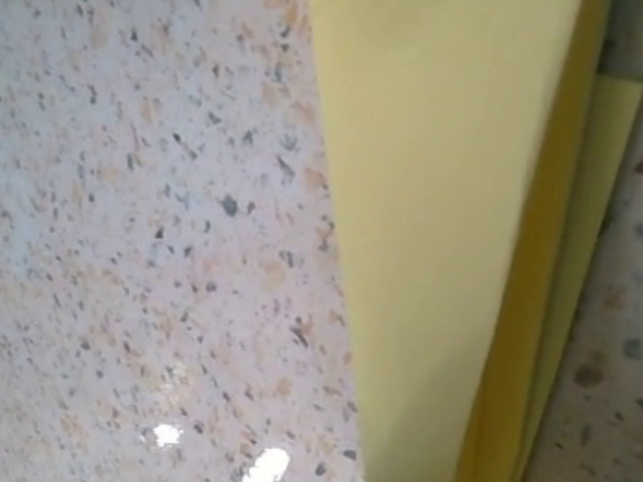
**Checking: how far is the point at (627, 30) from the point at (230, 205) in cm?**
6.6 cm.

**Which is farther away in this picture, the point at (436, 222) or the point at (281, 135)?**
The point at (281, 135).

**How far does the point at (627, 30) lie from the point of view of this shot in cm?**
7.1 cm.

**Range to the point at (560, 377) in cm?**
8.1 cm.

**What is the distance between the camera and the point at (230, 205) in cm?**
11.9 cm.

